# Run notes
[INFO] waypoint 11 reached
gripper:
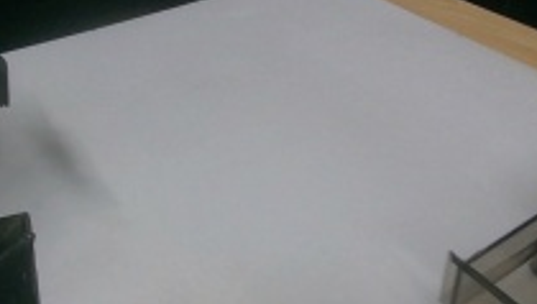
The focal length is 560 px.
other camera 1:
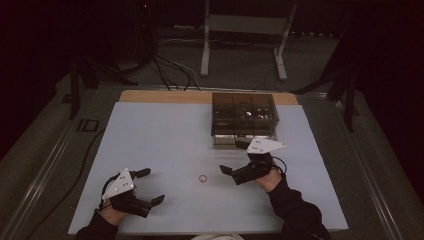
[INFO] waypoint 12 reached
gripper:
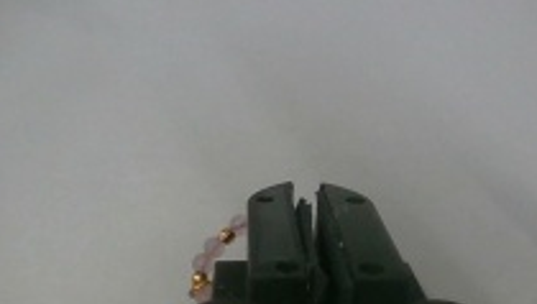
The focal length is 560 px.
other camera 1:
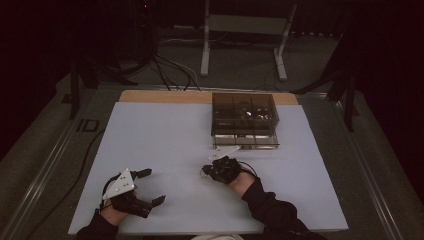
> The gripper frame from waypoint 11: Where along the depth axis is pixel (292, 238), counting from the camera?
It's about 291 millimeters away.
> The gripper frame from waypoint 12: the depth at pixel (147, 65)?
Maybe 181 millimeters.
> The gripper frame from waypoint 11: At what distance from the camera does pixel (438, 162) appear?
It's about 343 millimeters away.
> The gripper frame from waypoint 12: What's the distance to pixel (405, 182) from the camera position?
Its depth is about 156 millimeters.
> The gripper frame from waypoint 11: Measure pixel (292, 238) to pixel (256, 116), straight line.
Somewhere around 120 millimeters.
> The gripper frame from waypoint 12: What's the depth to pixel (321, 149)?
Around 162 millimeters.
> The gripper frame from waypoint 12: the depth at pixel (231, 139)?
Roughly 165 millimeters.
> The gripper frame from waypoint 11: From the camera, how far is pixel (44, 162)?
Pixel (44, 162) sits about 348 millimeters away.
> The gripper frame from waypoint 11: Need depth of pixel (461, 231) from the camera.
Estimated at 294 millimeters.
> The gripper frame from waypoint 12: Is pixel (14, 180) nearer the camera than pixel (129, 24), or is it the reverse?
It's pixel (14, 180).
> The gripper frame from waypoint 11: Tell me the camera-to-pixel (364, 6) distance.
It's roughly 533 millimeters from the lens.
